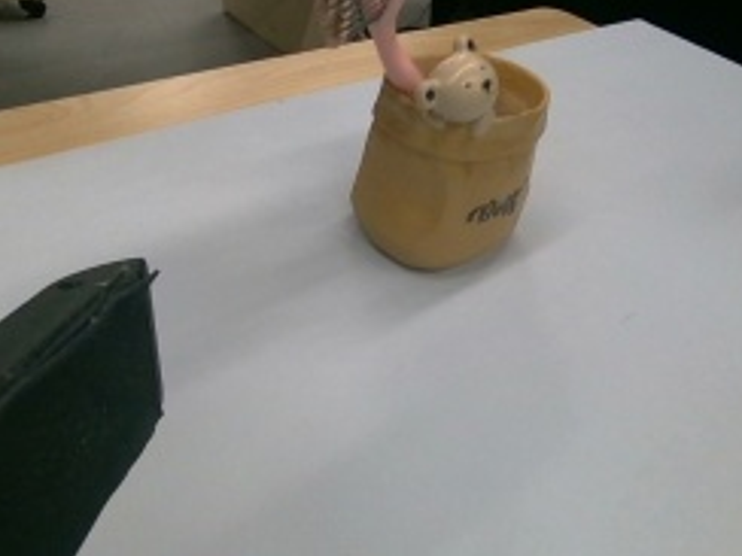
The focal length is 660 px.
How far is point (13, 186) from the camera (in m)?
0.315
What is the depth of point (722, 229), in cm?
36.9
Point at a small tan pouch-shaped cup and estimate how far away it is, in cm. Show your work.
Pixel: (439, 183)
Edges: (369, 139), (527, 182)
Apparent size = sqrt((527 - 369)^2 + (182 - 139)^2) = 164 px
Real size: about 7.4 cm
Distance from the camera = focal length * real size / apparent size = 660 * 7.4 / 164 = 29.8 cm
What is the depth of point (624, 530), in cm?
21.8
